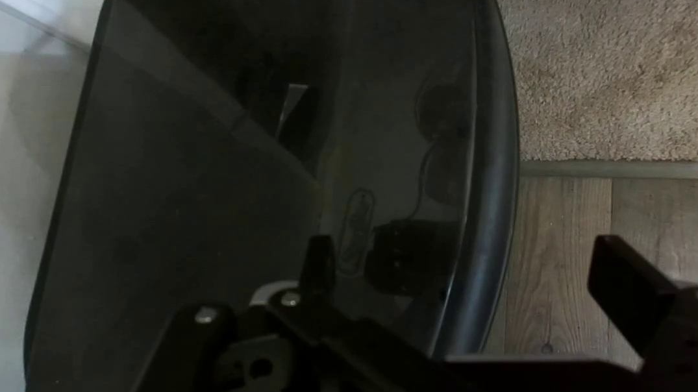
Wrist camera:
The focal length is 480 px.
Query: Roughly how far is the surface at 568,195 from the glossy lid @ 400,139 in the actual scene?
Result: Estimated: 61.9 centimeters.
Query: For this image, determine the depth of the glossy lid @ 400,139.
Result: The depth is 24.0 centimeters.
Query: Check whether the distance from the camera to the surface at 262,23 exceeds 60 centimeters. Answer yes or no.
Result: No
